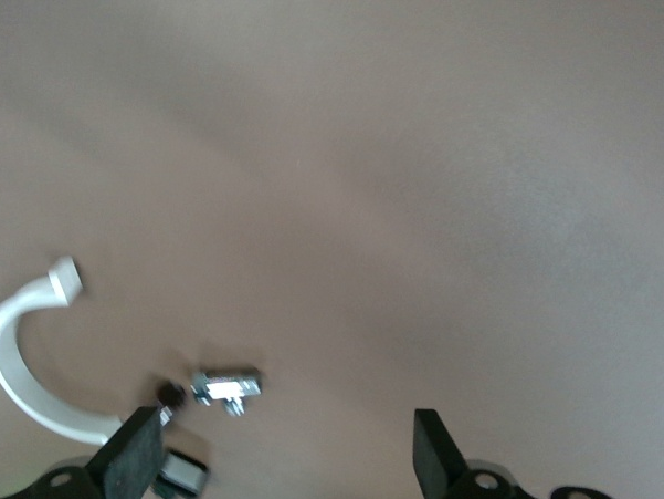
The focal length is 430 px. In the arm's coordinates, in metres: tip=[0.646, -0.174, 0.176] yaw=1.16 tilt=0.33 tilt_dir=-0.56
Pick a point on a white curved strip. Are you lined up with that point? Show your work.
White curved strip: pixel (56, 290)
Spot straight below the gripper: (311, 255)
Offset right in the image ≈ -0.198 m
Offset up in the image ≈ -0.021 m
Image right, in the arm's axes = (cos(yaw), sin(yaw)) = (cos(1.16), sin(1.16)) = (0.399, 0.917)
Image up, in the arm's axes = (-sin(yaw), cos(yaw)) = (-0.917, 0.399)
Move = offset right × image right + offset up × image up = -0.198 × (0.399, 0.917) + (-0.021) × (-0.917, 0.399) = (-0.060, -0.190) m
Target = tip + move = (0.646, -0.174) + (-0.060, -0.190) = (0.586, -0.364) m
Distance to move = √((-0.060)² + (-0.190)²) = 0.199 m
Lined up (within 0.02 m)? 0.199 ≥ 0.02, so no
